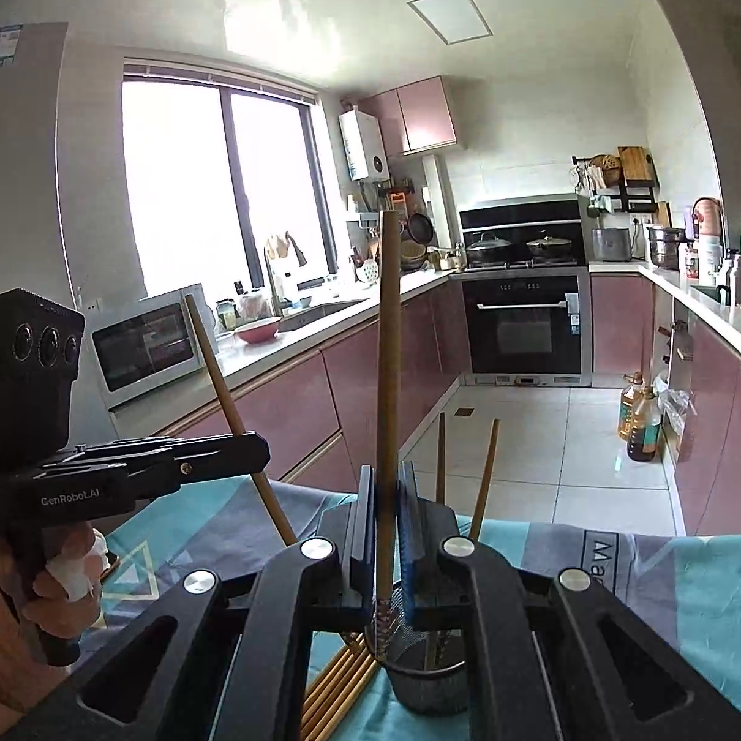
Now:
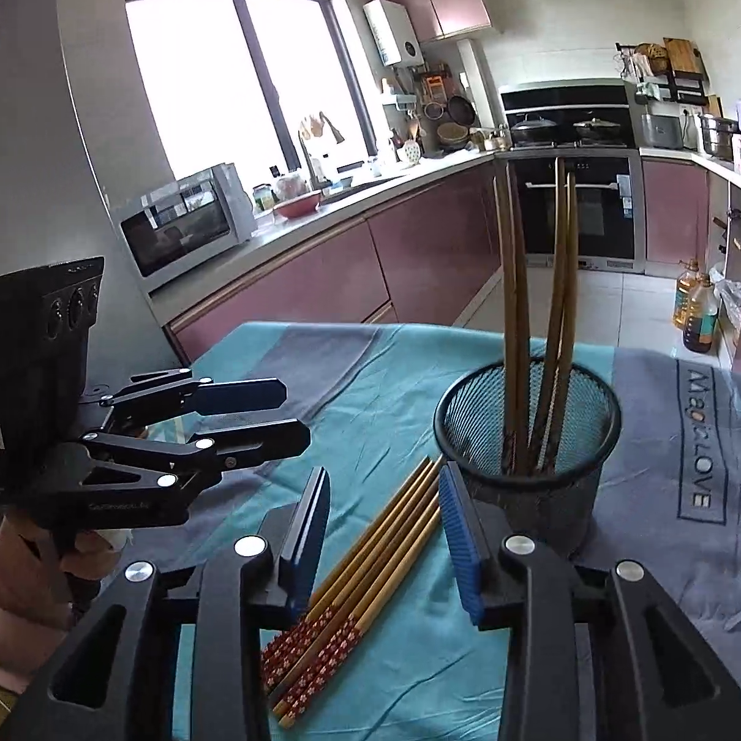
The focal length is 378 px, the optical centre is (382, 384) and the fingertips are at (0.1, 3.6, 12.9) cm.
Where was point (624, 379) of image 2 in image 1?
[535, 554]
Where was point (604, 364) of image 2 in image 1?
[517, 543]
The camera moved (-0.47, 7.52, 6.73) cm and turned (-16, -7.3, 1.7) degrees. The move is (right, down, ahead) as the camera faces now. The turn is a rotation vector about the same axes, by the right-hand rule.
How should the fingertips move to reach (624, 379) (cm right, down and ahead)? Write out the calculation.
Same point in image 1: (535, 554)
Lens distortion: too large to triangulate
Estimated depth: about 26.6 cm
Right of the camera: about 20.0 cm
Down from the camera: about -0.4 cm
Offset = (right, down, depth) - fingertips = (20.0, -0.4, 26.6) - (0.1, 3.6, 12.9) = (19.9, -4.0, 13.7) cm
Is that point where the fingertips would close? no
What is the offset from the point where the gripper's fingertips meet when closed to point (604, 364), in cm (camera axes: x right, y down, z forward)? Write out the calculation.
Same point in image 1: (517, 543)
Lens distortion: too large to triangulate
Estimated depth: about 28.6 cm
Right of the camera: about 19.3 cm
Down from the camera: about -1.8 cm
Offset = (right, down, depth) - fingertips = (19.3, -1.8, 28.6) - (0.1, 3.6, 12.9) = (19.2, -5.4, 15.7) cm
Is that point where the fingertips would close? no
